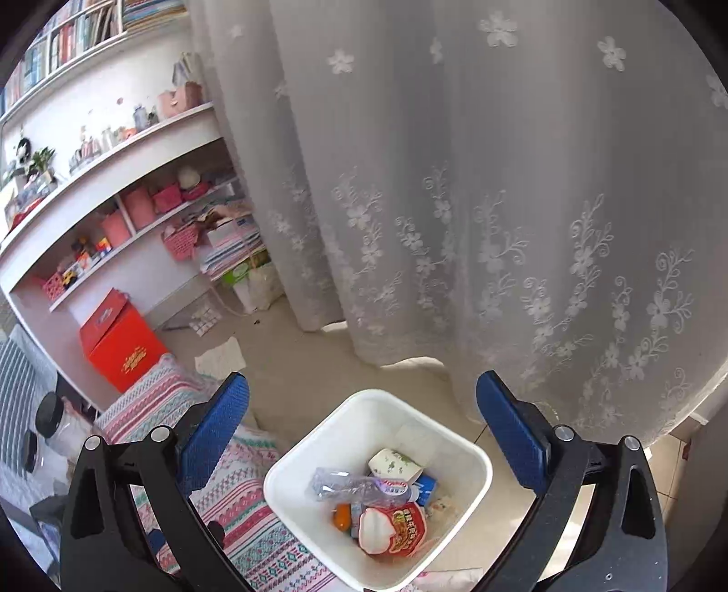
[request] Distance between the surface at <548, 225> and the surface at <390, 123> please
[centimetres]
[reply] 25.3 cm
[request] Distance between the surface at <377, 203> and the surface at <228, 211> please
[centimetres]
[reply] 62.1 cm
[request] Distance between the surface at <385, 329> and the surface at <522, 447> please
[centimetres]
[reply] 53.8 cm
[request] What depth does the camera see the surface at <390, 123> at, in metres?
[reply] 0.341 m
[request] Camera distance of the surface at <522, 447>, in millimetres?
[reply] 67 mm
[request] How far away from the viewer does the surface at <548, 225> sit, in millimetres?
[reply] 235 mm
